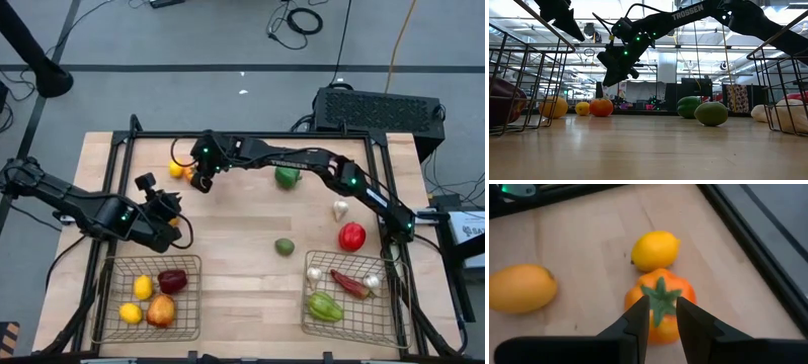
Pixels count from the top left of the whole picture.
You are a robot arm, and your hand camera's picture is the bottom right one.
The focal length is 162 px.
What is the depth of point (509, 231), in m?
0.256
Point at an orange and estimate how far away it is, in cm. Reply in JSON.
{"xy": [660, 304], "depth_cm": 15.3}
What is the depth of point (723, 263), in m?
0.233
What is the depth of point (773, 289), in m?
0.217
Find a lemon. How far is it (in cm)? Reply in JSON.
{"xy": [655, 250], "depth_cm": 19.6}
